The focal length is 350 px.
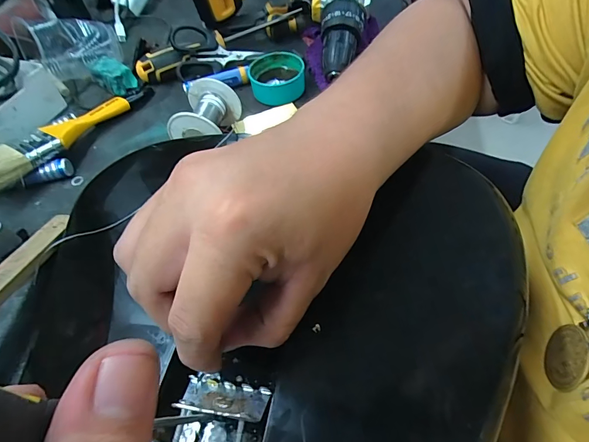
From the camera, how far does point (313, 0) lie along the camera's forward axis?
391mm

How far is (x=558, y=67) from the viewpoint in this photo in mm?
265

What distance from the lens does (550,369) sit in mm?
245

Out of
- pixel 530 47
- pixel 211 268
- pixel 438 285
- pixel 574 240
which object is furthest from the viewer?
pixel 438 285

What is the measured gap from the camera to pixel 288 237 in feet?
0.460

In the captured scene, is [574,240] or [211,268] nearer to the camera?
[211,268]

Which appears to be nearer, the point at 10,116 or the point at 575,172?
the point at 575,172

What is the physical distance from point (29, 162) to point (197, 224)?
10.84 inches

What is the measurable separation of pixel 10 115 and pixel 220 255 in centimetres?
36.8

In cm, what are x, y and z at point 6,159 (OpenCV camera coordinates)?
(-25.6, -5.5, 31.2)

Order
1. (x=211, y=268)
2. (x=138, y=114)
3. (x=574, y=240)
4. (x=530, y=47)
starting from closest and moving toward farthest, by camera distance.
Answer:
(x=211, y=268) < (x=574, y=240) < (x=530, y=47) < (x=138, y=114)

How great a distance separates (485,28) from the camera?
28.7cm

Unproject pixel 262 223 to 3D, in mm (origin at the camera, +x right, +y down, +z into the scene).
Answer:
(-12, 1, 132)

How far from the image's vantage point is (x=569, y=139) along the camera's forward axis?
0.273 meters

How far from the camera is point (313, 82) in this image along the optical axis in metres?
0.401

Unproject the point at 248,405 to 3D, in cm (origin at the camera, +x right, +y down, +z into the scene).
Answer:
(-2.3, 9.2, 17.5)

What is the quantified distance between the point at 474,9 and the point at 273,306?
294mm

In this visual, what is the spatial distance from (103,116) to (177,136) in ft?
0.377

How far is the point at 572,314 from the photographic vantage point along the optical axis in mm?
247

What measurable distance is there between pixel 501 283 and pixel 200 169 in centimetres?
31.4

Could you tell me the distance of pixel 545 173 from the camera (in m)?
0.295

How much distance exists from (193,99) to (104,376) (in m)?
0.315

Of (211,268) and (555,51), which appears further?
(555,51)
